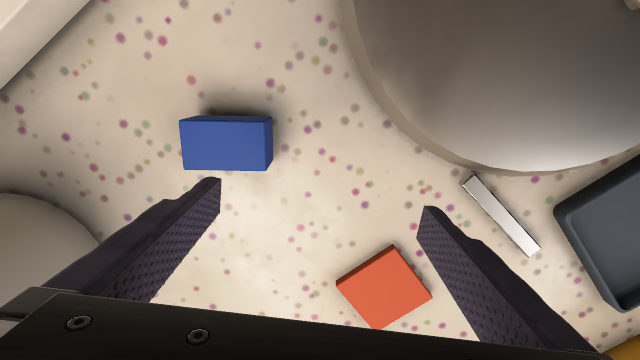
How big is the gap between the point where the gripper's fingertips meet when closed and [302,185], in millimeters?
134

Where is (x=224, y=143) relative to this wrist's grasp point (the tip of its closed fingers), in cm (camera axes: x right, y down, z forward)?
(-8.4, -5.1, 7.4)

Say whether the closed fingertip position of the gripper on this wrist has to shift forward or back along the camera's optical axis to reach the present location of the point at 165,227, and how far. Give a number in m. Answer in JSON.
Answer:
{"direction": "back", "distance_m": 0.077}

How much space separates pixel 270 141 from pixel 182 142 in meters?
0.078

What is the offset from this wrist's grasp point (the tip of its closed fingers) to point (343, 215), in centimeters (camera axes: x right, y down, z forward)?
(2.5, 2.0, 14.1)

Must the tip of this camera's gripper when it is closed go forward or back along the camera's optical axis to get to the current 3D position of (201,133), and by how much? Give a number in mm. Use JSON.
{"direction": "forward", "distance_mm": 71}

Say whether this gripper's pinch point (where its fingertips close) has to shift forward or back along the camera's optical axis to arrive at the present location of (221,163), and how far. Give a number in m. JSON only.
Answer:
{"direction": "forward", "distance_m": 0.079}

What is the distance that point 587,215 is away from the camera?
13.49 inches

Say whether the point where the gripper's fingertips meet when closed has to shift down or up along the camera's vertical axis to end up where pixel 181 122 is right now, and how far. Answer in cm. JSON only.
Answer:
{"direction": "up", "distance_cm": 6.8}

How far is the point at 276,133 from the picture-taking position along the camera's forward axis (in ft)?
1.062

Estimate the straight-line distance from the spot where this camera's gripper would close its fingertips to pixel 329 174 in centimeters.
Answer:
13.1

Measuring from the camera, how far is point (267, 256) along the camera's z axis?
36.3cm

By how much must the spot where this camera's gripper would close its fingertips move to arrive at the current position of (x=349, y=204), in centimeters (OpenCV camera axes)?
(3.1, 0.8, 13.8)

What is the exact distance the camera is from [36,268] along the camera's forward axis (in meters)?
0.284

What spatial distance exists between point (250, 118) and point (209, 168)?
0.058 m

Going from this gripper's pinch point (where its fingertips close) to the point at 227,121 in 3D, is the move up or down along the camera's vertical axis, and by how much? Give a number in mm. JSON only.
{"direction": "up", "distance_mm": 69}

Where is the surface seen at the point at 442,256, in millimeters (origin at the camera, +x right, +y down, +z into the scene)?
(64, 40, 169)

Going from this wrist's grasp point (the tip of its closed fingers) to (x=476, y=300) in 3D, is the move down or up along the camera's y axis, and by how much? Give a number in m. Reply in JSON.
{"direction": "down", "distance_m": 0.031}

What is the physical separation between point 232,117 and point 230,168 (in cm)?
5.0

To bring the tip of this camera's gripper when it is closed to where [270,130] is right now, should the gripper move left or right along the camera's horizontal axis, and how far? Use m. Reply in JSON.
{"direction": "left", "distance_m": 0.048}
